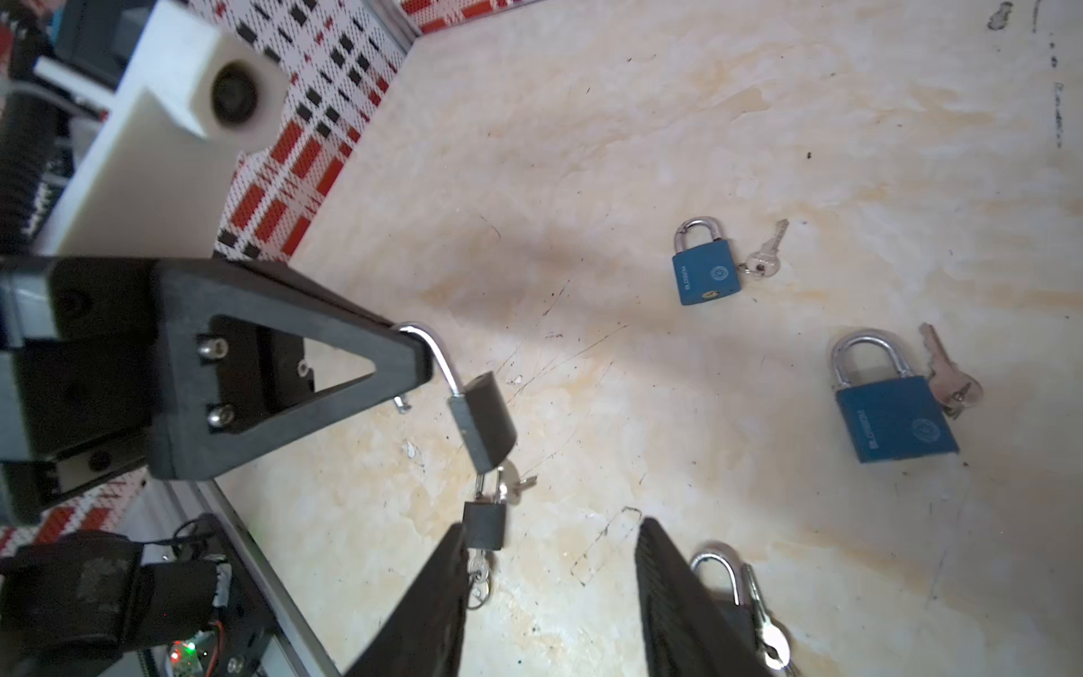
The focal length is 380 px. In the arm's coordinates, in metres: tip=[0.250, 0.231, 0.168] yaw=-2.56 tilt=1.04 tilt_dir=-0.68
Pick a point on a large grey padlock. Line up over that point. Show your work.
Large grey padlock: pixel (475, 403)
Going straight down, the gripper lands at: (671, 548)
Error right in the picture: about -0.031 m
Error up in the picture: about 0.042 m
Picture right, in the arm's axes = (cos(yaw), sin(yaw)) = (cos(-2.56), sin(-2.56)) = (-0.836, -0.549)
Picture up, in the arm's axes = (-sin(yaw), cos(yaw)) = (0.549, -0.836)
Move = error right * picture right + error up * picture up = -0.031 * (-0.836, -0.549) + 0.042 * (0.549, -0.836) = (0.049, -0.018) m
New position = tip + move = (0.250, 0.231) + (0.049, -0.018) = (0.299, 0.213) m
Distance to move = sqrt(0.049^2 + (-0.018)^2) = 0.052 m
Lined up to begin with (within 0.02 m)? 0.052 >= 0.02, so no
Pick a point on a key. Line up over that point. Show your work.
Key: pixel (956, 391)
Going straight down, the gripper lands at: (671, 548)
Error right in the picture: about 0.148 m
Error up in the picture: about 0.061 m
Picture right, in the arm's axes = (cos(yaw), sin(yaw)) = (cos(-2.56), sin(-2.56)) = (-0.836, -0.549)
Picture up, in the arm's axes = (-sin(yaw), cos(yaw)) = (0.549, -0.836)
Move = error right * picture right + error up * picture up = 0.148 * (-0.836, -0.549) + 0.061 * (0.549, -0.836) = (-0.090, -0.132) m
New position = tip + move = (0.250, 0.231) + (-0.090, -0.132) = (0.160, 0.099) m
Distance to move = sqrt((-0.090)^2 + (-0.132)^2) = 0.160 m
Lined up to begin with (within 0.02 m)? 0.160 >= 0.02, so no
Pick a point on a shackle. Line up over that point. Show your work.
Shackle: pixel (874, 337)
Going straight down, the gripper lands at: (671, 548)
Error right in the picture: about 0.124 m
Error up in the picture: about 0.093 m
Picture right, in the arm's axes = (cos(yaw), sin(yaw)) = (cos(-2.56), sin(-2.56)) = (-0.836, -0.549)
Picture up, in the arm's axes = (-sin(yaw), cos(yaw)) = (0.549, -0.836)
Move = error right * picture right + error up * picture up = 0.124 * (-0.836, -0.549) + 0.093 * (0.549, -0.836) = (-0.053, -0.146) m
New position = tip + move = (0.250, 0.231) + (-0.053, -0.146) = (0.197, 0.085) m
Distance to move = sqrt((-0.053)^2 + (-0.146)^2) = 0.155 m
Lined up to begin with (within 0.02 m)? 0.155 >= 0.02, so no
